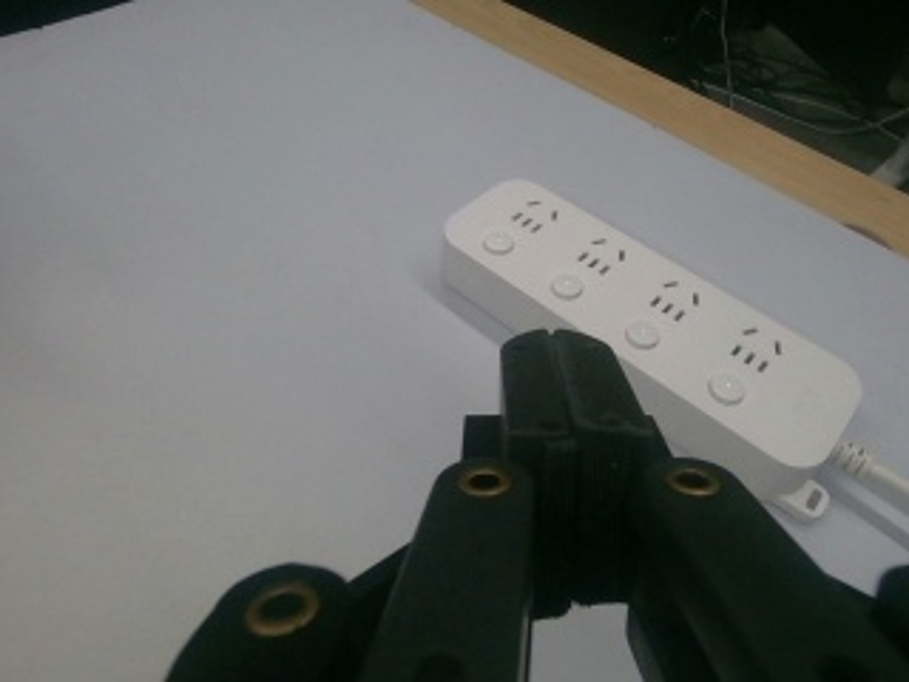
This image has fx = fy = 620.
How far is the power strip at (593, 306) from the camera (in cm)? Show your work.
True span ≈ 19.6 cm
Edge pixels: (449, 221), (831, 446)
Span in pixels = √((831 − 449)² + (446 − 221)²) = 443 px
Depth = focal length × true span ÷ span in pixels = 620 × 19.6 ÷ 443 = 27.4 cm
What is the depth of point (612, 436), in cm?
7.5
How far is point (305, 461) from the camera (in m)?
0.26
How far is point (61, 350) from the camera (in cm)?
28.5
